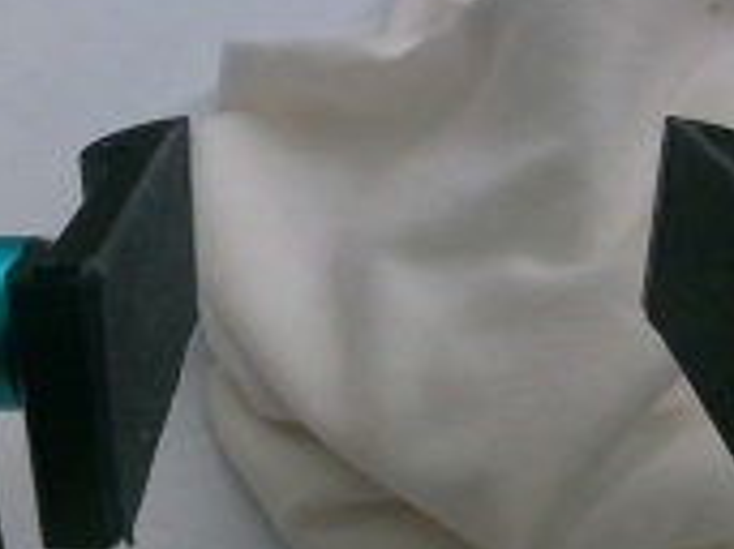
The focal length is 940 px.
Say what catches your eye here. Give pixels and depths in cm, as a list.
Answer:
- cloth [465, 246]: 16.3 cm

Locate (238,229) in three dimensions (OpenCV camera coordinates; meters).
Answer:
(-0.025, -0.009, 0.181)

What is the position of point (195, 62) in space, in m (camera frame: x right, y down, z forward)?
(-0.048, -0.059, 0.252)

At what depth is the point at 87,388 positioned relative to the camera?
7.7cm

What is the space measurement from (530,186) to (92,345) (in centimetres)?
10.0

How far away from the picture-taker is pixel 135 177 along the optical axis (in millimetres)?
90

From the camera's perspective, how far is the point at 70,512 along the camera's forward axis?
8.2 centimetres

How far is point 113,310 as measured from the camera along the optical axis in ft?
0.258

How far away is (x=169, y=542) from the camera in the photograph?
0.173m

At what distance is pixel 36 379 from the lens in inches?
3.04

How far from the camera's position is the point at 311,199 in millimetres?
182

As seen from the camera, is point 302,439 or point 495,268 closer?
point 495,268

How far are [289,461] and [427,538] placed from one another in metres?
0.029

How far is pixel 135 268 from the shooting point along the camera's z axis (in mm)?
85

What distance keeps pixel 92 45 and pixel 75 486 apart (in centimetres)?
19.5
